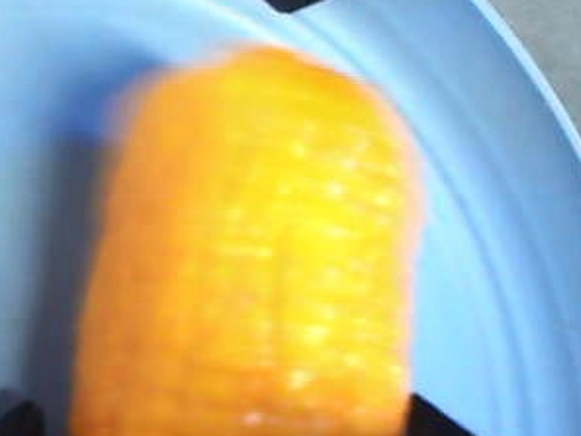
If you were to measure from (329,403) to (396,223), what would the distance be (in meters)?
0.03

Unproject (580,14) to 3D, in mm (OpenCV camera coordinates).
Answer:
(107, -76, 339)

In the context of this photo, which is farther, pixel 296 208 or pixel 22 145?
pixel 22 145

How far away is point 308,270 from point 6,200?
52mm

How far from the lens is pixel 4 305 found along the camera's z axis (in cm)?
13.0

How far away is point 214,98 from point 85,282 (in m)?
0.04

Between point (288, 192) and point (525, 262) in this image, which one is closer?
point (288, 192)

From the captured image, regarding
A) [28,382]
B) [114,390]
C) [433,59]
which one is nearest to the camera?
[114,390]

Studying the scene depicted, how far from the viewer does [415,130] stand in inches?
6.63

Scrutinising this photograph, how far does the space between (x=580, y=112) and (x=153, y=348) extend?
0.25 meters

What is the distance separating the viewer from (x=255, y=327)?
0.11 m

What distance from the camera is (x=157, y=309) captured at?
0.11 m

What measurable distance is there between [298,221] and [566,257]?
0.07m

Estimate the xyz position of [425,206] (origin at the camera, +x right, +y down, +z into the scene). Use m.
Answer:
(0.025, -0.002, 0.168)

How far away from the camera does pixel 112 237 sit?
0.12 m

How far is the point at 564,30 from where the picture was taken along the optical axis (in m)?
0.33

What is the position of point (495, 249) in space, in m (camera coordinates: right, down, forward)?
(0.038, 0.006, 0.170)

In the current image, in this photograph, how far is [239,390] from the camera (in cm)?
10.3

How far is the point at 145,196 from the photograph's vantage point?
115 mm

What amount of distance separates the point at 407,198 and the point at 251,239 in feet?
0.09

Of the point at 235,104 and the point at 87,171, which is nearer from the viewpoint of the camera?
the point at 235,104

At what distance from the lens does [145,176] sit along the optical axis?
0.382ft

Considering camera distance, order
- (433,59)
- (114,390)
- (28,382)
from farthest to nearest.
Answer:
(433,59) > (28,382) > (114,390)
